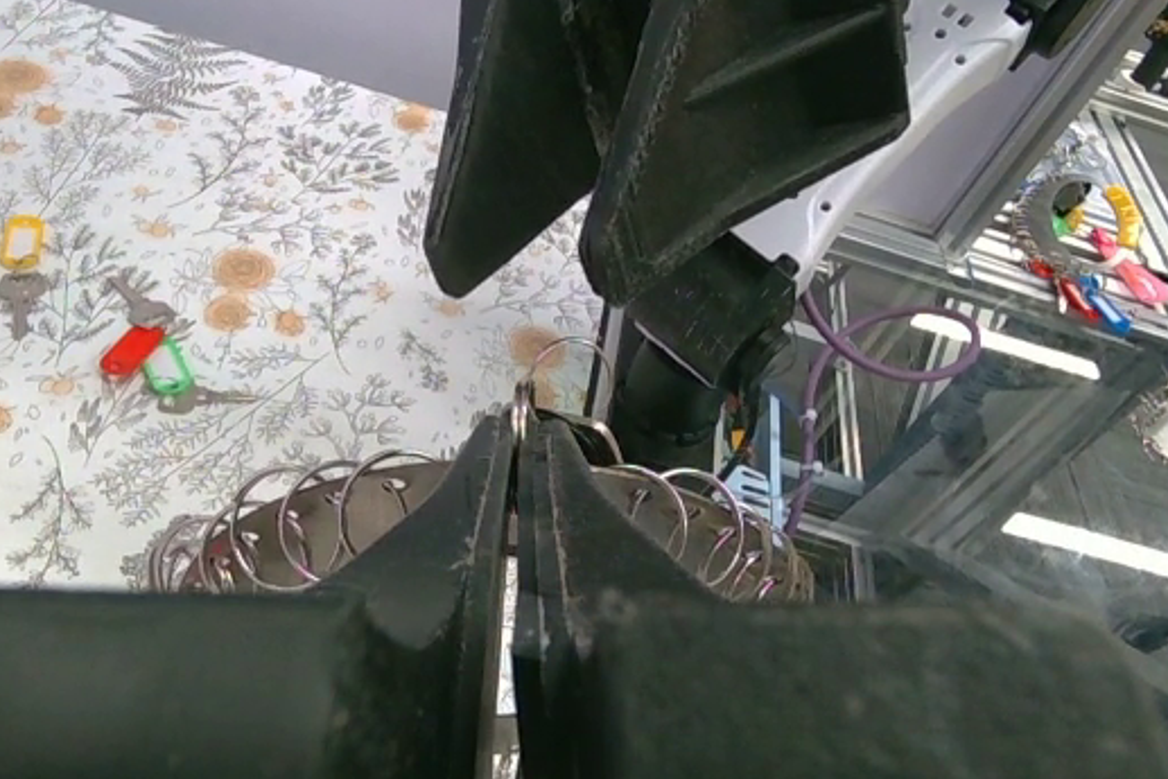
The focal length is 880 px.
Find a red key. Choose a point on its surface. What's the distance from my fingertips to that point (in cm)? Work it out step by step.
Where the fingertips would meet: at (511, 440), depth ~ 14.9 cm
Red key: at (129, 353), depth ~ 51.4 cm
Ahead = object depth - fingertip depth = 51.4 - 14.9 = 36.5 cm
Right of the fingertips ~ -23.3 cm
Down from the fingertips ~ -0.5 cm
Straight-line distance = sqrt(ahead**2 + right**2 + down**2) = sqrt(36.5**2 + (-23.3)**2 + (-0.5)**2) = 43.3 cm
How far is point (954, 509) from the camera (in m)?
0.588
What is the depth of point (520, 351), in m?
0.594
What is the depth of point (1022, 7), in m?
0.459
